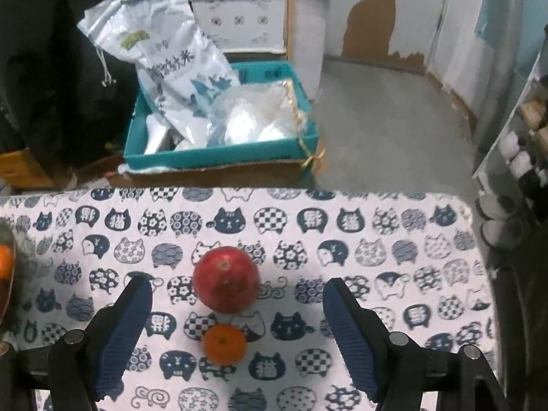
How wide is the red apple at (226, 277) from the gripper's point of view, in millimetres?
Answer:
67 mm.
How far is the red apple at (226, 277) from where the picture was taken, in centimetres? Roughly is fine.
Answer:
26 cm.
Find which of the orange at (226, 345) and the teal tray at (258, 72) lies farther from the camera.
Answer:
The teal tray.
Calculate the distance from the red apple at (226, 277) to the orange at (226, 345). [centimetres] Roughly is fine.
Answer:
7 cm.
